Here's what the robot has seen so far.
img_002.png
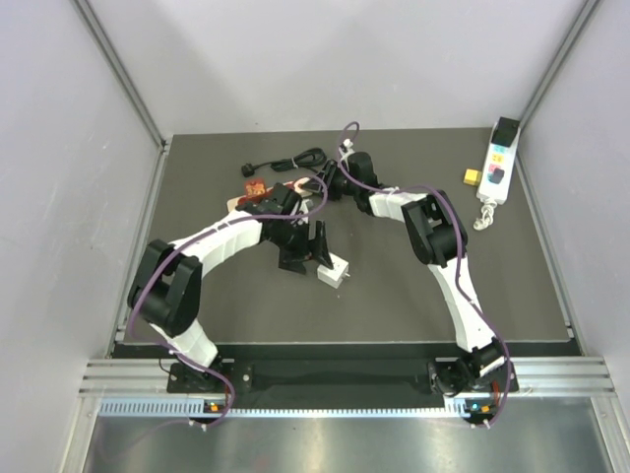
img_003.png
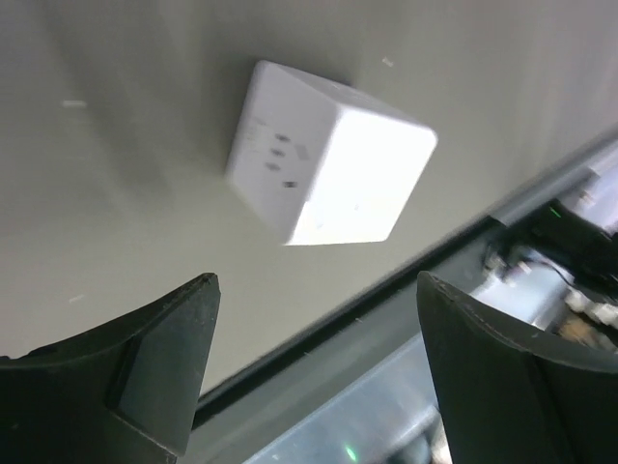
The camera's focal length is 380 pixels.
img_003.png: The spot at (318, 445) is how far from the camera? 0.513 meters
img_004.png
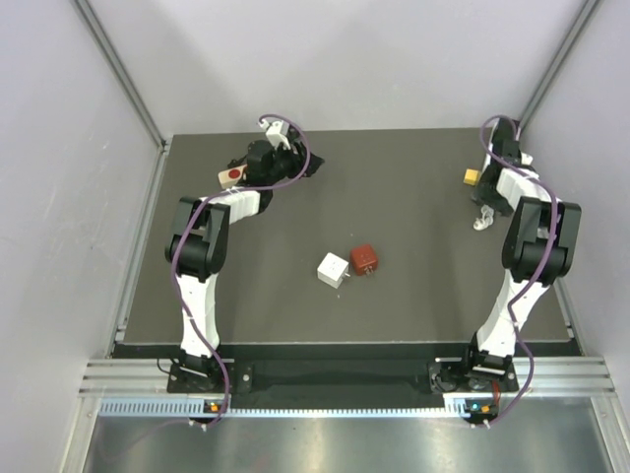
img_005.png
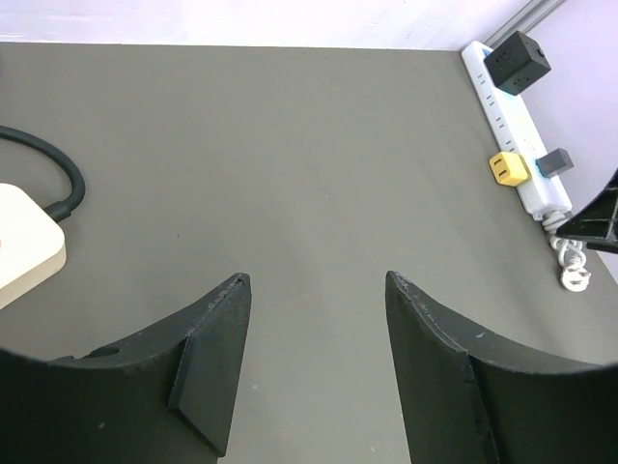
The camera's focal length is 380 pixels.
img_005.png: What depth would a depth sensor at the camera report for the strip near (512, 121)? 0.584 meters
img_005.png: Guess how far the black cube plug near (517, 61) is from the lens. 0.578 meters
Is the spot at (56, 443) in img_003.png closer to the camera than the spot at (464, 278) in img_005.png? Yes
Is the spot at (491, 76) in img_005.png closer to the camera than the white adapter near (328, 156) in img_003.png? No
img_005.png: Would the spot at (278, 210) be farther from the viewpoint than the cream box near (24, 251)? Yes
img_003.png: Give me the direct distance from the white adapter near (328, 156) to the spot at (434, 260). 0.283 meters
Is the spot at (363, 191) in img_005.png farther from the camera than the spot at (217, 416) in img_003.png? Yes
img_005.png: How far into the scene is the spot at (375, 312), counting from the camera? 0.319 meters
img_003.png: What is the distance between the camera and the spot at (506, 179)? 0.370 meters
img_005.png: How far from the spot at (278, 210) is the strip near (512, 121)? 0.457 meters
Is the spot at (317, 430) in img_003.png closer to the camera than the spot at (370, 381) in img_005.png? No
